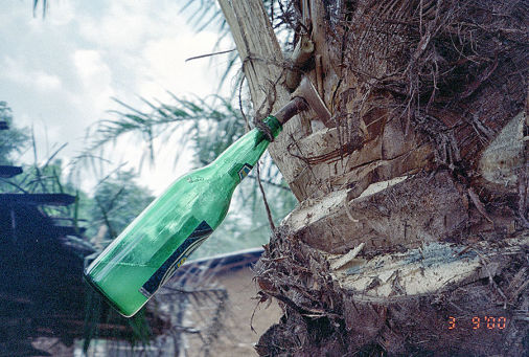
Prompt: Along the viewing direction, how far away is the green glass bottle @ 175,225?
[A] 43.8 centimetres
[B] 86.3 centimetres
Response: A

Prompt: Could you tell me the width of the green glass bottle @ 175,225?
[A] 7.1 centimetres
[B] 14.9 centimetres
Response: A

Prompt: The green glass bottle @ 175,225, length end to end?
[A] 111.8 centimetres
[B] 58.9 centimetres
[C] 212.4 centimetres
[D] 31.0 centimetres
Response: D

